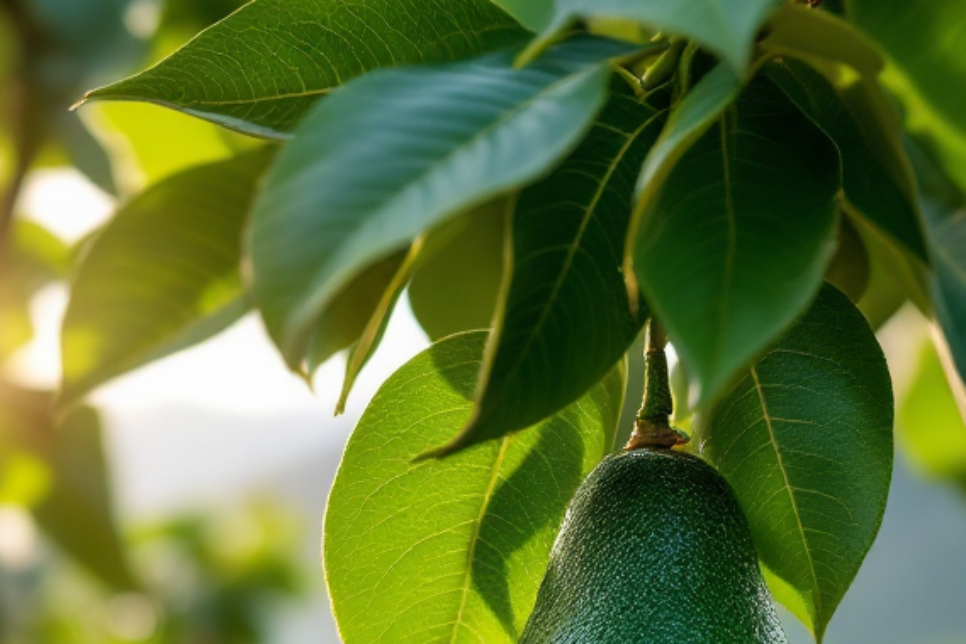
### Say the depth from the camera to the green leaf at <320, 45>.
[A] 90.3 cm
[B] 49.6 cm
B

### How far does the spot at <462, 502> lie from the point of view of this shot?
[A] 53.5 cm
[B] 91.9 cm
A

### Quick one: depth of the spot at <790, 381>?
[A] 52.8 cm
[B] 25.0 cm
A

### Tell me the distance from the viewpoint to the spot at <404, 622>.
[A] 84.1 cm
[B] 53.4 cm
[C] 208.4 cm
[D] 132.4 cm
B

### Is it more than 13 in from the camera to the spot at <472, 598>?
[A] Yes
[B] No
A

